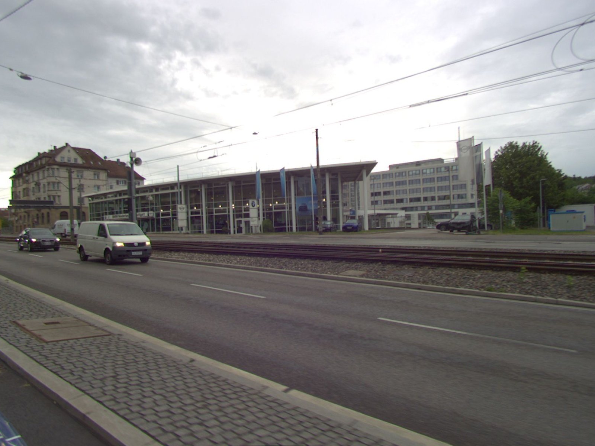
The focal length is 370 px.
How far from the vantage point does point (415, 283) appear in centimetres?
1065

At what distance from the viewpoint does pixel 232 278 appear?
12.4 m

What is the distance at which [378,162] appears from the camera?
50.0 metres

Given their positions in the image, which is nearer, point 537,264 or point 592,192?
point 537,264

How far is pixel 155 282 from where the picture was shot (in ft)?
37.5

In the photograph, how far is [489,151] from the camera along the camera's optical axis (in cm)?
3800

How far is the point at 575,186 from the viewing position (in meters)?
67.8

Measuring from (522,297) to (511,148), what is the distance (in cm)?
5088

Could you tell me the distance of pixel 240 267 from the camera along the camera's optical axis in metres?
14.9

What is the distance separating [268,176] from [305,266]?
42.5m

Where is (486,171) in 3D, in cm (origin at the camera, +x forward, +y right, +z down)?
(3828, 1892, -498)

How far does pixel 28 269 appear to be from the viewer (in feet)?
51.2

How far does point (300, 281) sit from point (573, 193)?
6637cm

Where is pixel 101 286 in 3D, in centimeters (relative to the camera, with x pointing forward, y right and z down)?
(1079, -587, 184)

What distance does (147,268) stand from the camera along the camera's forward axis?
1562cm

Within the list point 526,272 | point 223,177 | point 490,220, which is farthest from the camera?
point 223,177

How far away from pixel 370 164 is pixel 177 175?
1180 inches

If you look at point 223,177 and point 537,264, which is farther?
point 223,177

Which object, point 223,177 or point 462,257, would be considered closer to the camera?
point 462,257

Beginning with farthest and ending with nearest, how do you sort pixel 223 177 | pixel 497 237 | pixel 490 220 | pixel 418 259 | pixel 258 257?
pixel 223 177, pixel 490 220, pixel 497 237, pixel 258 257, pixel 418 259

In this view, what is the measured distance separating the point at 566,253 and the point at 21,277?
20455 millimetres

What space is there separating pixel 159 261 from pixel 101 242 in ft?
9.74

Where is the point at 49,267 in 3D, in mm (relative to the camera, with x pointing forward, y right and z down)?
(16485, -11440, 1987)
